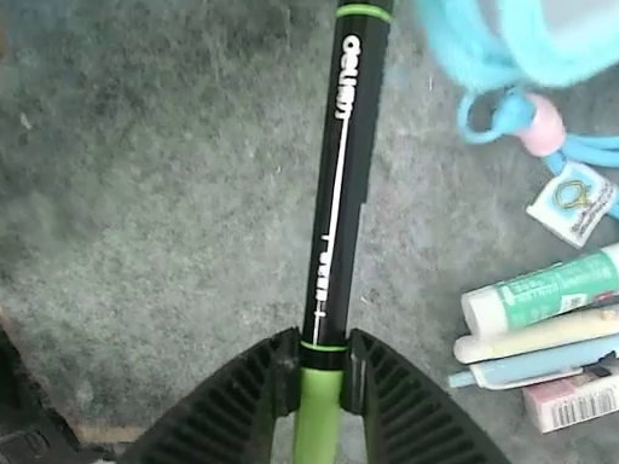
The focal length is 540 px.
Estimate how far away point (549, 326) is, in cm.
23.1
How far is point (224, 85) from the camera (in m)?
0.208
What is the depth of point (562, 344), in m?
0.238
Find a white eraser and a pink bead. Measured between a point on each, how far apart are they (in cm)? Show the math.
White eraser: at (617, 384), depth ≈ 23.7 cm
Pink bead: at (544, 137), depth ≈ 21.8 cm
Difference across the image ≈ 11.0 cm
Depth difference = 23.7 - 21.8 = 1.9 cm
Total distance = √(difference across the image² + depth difference²) = √(11.0² + 1.9²) = 11.2 cm
